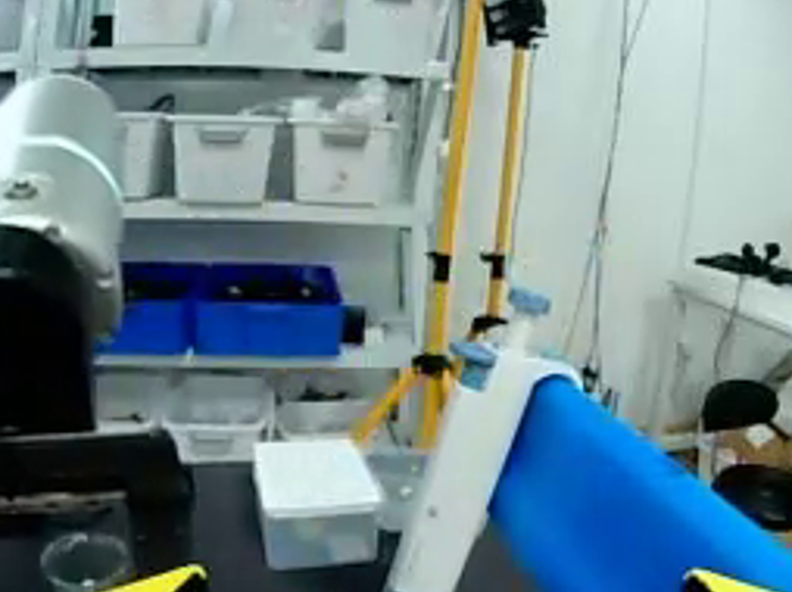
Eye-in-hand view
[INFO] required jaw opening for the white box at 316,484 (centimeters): 10.4
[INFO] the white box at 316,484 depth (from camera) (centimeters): 56.7
